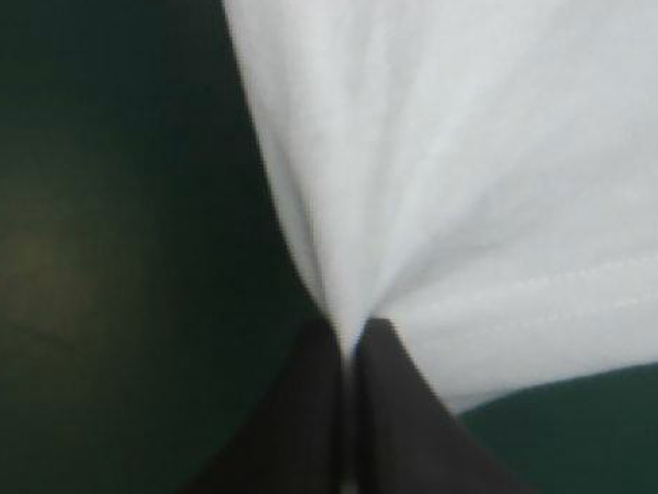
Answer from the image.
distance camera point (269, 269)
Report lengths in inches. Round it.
8 inches
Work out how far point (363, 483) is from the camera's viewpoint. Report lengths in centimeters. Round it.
10 centimeters
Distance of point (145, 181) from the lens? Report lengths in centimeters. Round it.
19 centimeters
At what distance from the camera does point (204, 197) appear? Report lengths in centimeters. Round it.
19 centimeters
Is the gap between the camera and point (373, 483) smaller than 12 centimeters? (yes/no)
yes
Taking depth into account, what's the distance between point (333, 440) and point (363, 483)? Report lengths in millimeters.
15 millimeters
